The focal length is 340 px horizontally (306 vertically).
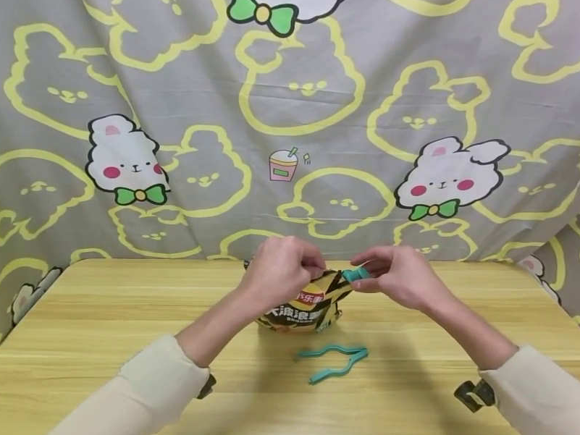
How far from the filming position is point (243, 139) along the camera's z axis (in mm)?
611

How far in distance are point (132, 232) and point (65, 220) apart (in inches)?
5.12

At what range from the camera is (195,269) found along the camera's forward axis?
28.21 inches

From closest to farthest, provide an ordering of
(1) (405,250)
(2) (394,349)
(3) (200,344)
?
(3) (200,344), (1) (405,250), (2) (394,349)

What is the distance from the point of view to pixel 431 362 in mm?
522

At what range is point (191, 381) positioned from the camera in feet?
1.01

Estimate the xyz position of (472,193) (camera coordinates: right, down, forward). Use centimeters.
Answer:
(36.2, -5.1, 66.9)

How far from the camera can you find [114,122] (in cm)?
58.1

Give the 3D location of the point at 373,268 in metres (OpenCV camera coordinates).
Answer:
(0.120, 0.081, 0.483)

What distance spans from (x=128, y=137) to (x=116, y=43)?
0.17 meters

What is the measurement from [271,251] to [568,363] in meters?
0.54

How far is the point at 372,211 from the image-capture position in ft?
2.27

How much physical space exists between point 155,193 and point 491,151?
636 mm

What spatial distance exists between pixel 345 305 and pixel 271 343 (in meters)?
0.17

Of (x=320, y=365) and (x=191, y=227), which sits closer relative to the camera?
(x=320, y=365)

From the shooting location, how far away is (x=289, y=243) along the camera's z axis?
39.7 centimetres

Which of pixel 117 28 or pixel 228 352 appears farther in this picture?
pixel 228 352

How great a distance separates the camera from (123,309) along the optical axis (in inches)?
24.20

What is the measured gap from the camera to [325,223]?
0.71 metres

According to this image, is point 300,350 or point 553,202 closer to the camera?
point 300,350

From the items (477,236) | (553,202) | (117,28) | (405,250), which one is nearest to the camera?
(405,250)

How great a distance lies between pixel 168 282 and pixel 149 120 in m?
0.35

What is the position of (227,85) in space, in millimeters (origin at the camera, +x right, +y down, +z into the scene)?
(-102, -239, 555)
